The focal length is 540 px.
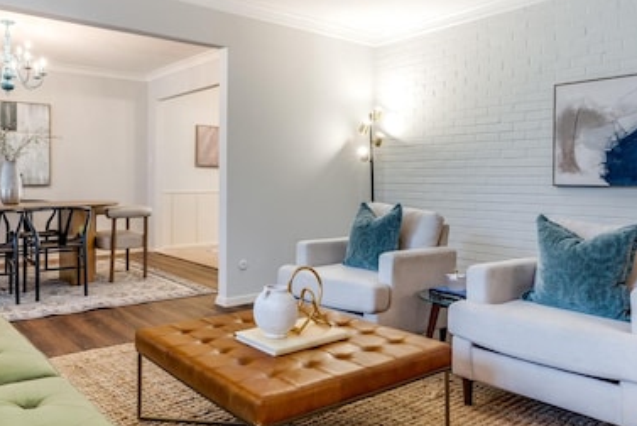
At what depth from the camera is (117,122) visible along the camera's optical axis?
711 cm

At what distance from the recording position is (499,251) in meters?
4.58

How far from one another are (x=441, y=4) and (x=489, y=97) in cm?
87

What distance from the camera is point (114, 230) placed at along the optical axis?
16.8 ft

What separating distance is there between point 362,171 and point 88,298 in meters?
2.85

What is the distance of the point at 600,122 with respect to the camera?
3.97 m

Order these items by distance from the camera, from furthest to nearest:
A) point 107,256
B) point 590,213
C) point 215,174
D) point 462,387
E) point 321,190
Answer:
point 215,174, point 107,256, point 321,190, point 590,213, point 462,387

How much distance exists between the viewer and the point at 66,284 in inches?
198

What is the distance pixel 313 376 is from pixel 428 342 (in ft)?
2.04

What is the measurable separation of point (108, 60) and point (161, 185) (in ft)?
6.28

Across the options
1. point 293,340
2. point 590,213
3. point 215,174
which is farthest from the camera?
point 215,174

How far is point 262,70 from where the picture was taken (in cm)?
455

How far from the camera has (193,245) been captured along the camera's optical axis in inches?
313

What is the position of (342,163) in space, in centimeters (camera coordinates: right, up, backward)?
(21, 49, -525)

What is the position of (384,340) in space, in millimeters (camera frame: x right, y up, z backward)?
(257, -515, -2226)

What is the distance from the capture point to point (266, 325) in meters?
2.06

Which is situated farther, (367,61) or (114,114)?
(114,114)

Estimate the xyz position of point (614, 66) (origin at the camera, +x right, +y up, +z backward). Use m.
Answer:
(2.03, 1.02, -3.94)

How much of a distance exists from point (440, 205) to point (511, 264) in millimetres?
2212

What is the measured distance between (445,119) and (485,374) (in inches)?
112

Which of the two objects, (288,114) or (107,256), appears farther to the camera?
(107,256)

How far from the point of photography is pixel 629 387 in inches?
84.3

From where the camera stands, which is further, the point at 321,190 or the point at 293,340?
the point at 321,190
